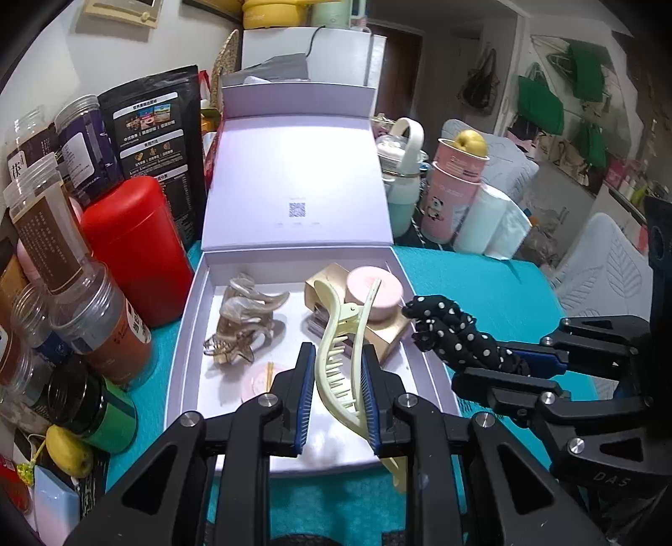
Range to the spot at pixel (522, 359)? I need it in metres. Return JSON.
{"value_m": 0.099}

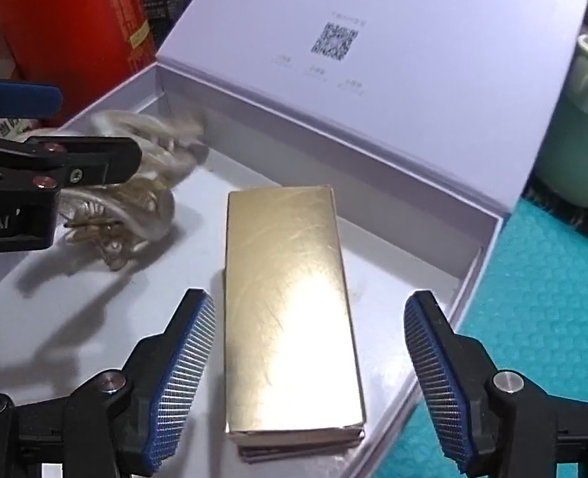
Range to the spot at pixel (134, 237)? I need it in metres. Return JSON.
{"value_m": 0.217}

